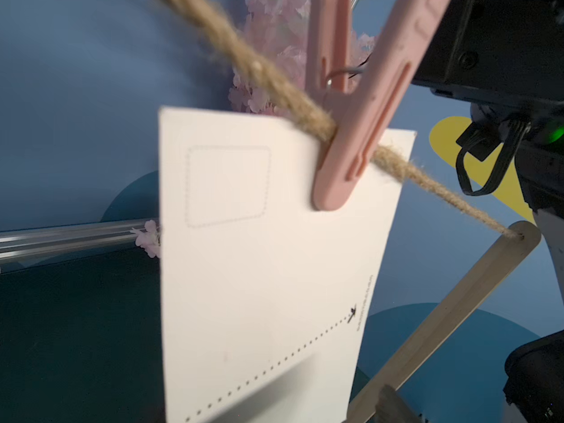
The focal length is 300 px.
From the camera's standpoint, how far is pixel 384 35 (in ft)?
0.247

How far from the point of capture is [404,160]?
4.50 inches

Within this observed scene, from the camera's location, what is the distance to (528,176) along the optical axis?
0.265 m

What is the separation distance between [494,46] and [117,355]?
538 mm

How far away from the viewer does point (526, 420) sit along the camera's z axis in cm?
34.3

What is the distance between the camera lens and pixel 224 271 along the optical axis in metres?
0.073

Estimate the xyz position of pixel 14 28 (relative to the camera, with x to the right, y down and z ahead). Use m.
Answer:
(-0.283, -0.181, 0.316)

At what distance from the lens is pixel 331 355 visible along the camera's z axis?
12.5 centimetres

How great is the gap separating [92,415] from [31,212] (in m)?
0.284

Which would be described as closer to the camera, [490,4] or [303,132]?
[303,132]

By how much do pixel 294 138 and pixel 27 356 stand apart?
49.5 centimetres

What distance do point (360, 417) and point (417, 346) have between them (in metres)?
0.128

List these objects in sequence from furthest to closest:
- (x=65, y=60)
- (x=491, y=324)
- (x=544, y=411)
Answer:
1. (x=491, y=324)
2. (x=65, y=60)
3. (x=544, y=411)

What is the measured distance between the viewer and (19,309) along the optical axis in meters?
0.423

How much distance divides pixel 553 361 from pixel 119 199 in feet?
2.171

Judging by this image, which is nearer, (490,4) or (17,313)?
(490,4)

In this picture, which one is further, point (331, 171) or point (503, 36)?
point (503, 36)

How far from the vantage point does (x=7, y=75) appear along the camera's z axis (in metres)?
0.334

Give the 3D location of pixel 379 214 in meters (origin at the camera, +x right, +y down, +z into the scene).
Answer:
(0.037, 0.001, 0.116)

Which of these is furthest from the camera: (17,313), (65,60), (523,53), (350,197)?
(17,313)

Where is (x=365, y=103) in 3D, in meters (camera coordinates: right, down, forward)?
(0.021, -0.026, 0.077)

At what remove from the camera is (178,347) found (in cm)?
7.0

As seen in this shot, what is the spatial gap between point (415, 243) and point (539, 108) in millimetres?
605
